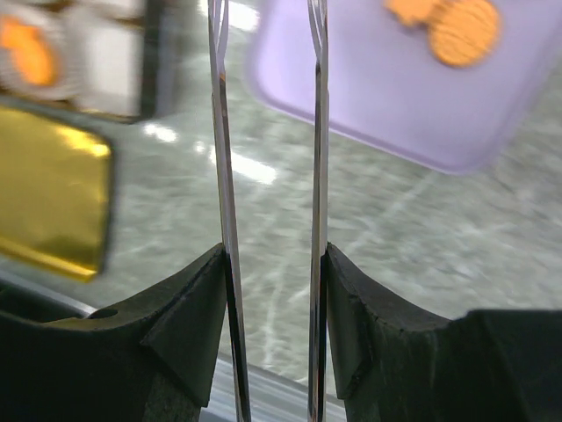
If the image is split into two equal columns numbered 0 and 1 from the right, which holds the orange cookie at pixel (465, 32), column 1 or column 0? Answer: column 0
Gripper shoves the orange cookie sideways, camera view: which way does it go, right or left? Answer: right
